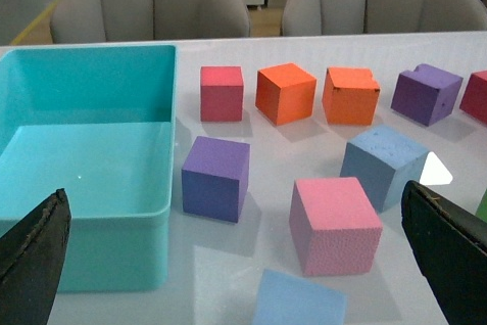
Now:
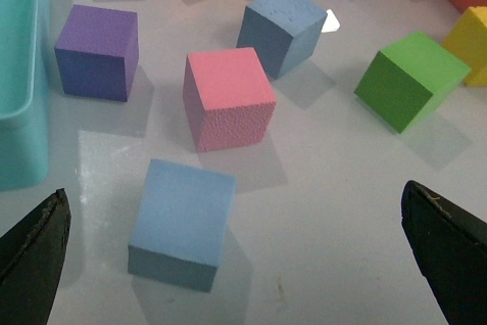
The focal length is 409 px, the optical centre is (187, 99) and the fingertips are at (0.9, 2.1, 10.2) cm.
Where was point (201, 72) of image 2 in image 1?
[308, 195]
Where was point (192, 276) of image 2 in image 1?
out of view
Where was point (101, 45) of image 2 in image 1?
[220, 169]
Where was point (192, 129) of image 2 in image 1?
[298, 253]
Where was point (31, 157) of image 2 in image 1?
[156, 259]
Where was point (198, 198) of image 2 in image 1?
[309, 309]
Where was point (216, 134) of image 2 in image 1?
[324, 257]
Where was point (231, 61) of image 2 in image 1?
[336, 188]
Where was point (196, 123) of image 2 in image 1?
[303, 245]
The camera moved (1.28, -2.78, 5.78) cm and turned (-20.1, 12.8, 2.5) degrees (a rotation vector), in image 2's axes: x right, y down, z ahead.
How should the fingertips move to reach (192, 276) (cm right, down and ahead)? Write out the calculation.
Match in image 1: out of view, so can't triangulate
Depth by eye ≈ 25.5 cm
Right of the camera = (x − centre x) × depth / focal length = (192 − 187) × 25.5 / 409 = 0.3 cm
Down from the camera = (y − centre y) × depth / focal length = (276 − 99) × 25.5 / 409 = 11.0 cm
From the fingertips = (right, down, depth) − fingertips = (0.3, 11.0, 25.5) − (0.9, 2.1, 10.2) = (-0.6, 8.9, 15.3) cm
Would closing now pinch that exact spot? no
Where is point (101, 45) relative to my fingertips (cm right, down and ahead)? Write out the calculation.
Match in image 1: (220, 169)
Lens distortion: small
Corrected for the turn = (220, 169) rotated by (20.1, -12.8, -2.5) degrees = (127, 24)
Shift in x = 127 − 101 = 26 px
Pixels from centre = 127 − 187 = -60 px
Depth = (focal length × move right − pixels from centre × move ahead) / shift = (409 × 1.28 − (-60) × 5.78) / 26 = (523.52 − (-346.8)) / 26 = 870.32 / 26 = 33.5 cm
Right of the camera = (x − centre x) × depth / focal length = (101 − 187) × 33.5 / 409 = -7.0 cm
Down from the camera = (y − centre y) × depth / focal length = (45 − 99) × 33.5 / 409 = -4.4 cm
From the fingertips = (right, down, depth) − fingertips = (-7.0, -4.4, 33.5) − (0.9, 2.1, 10.2) = (-7.9, -6.5, 23.3) cm
Would closing now pinch that exact spot? no
